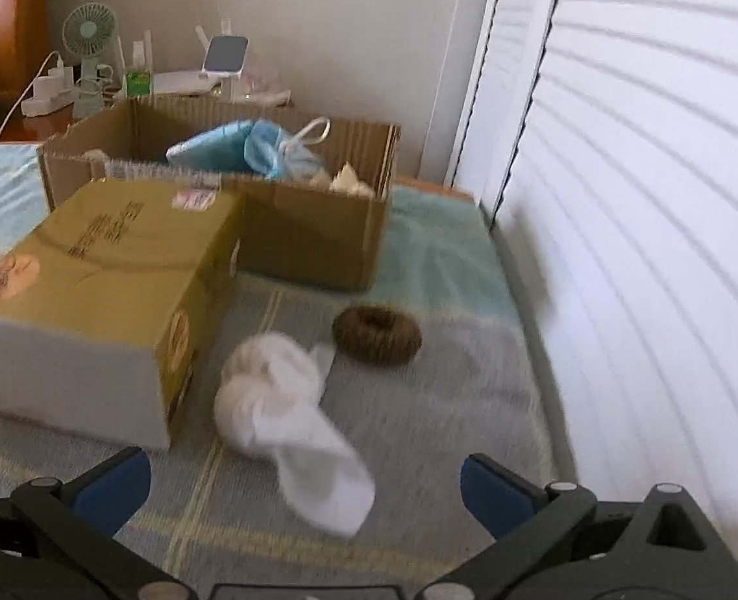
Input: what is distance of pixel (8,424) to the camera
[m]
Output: I'd estimate 0.163m.
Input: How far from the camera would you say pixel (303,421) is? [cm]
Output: 15.9cm from the camera.
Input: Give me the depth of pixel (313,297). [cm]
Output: I'd estimate 27.7cm.
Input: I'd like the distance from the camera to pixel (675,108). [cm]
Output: Roughly 18.1cm.
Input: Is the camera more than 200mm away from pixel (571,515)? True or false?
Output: false
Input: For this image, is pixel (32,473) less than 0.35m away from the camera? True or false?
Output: true
